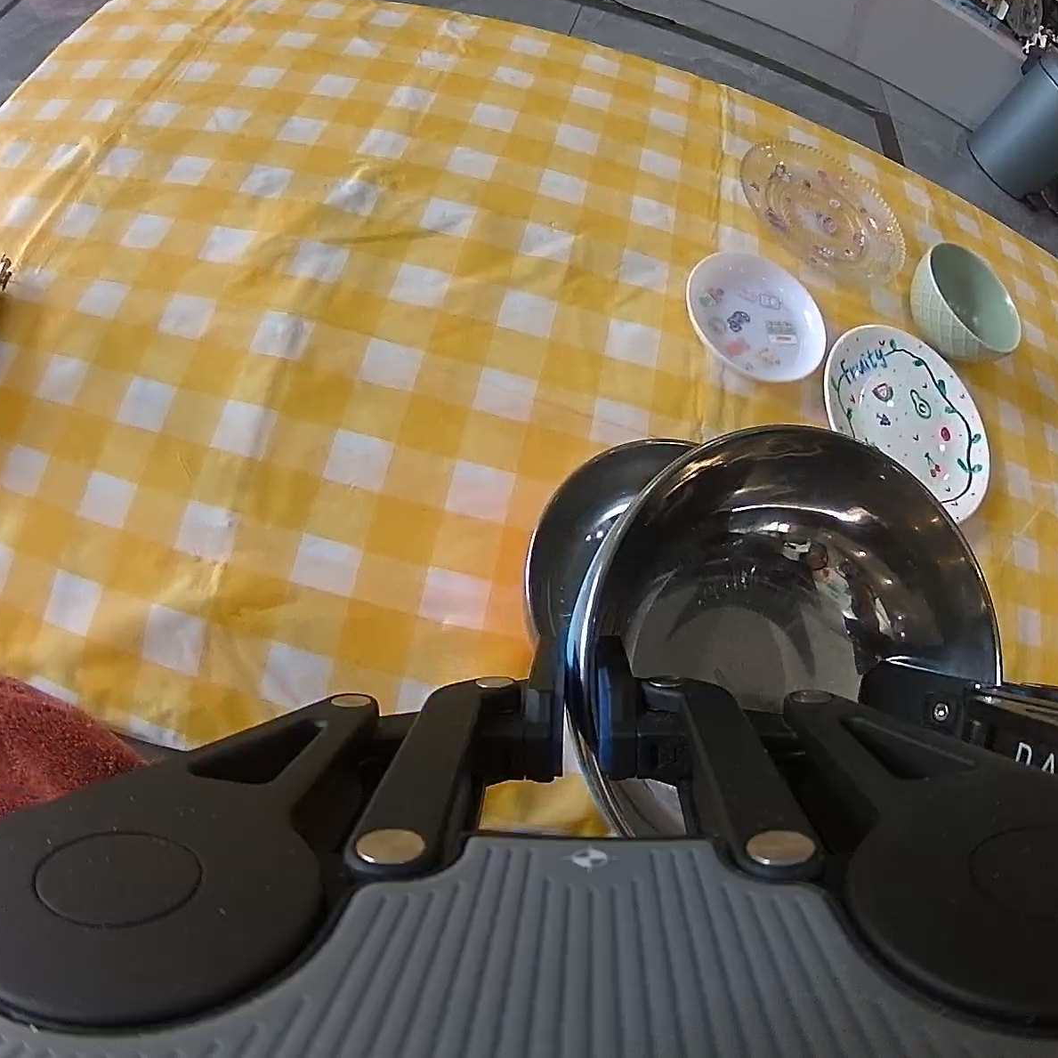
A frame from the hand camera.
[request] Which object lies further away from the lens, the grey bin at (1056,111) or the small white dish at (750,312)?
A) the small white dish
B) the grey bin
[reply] B
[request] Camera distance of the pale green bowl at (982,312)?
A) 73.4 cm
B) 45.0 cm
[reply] B
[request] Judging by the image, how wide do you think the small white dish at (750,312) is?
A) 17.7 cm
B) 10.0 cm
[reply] B
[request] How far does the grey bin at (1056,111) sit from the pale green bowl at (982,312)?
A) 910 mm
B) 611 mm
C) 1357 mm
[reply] C
